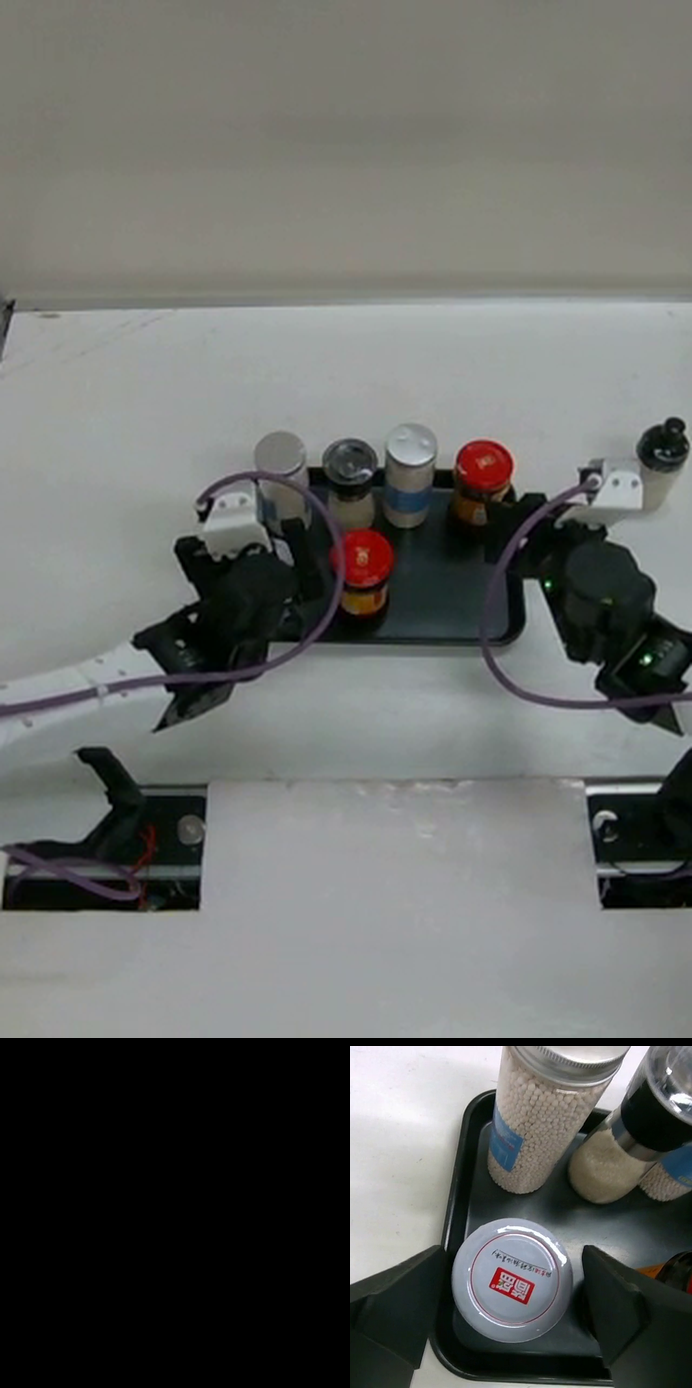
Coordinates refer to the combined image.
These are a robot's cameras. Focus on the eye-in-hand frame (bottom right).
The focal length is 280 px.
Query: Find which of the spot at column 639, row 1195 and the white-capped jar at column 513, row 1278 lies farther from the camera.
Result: spot at column 639, row 1195
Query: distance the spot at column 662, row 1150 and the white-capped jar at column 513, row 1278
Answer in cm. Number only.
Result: 12.7
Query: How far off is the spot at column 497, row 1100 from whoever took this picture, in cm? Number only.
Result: 17.1
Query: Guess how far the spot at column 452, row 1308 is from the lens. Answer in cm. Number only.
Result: 21.1
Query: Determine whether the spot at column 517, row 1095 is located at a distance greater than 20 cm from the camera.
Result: Nope
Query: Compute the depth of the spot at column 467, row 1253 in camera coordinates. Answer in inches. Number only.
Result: 5.4
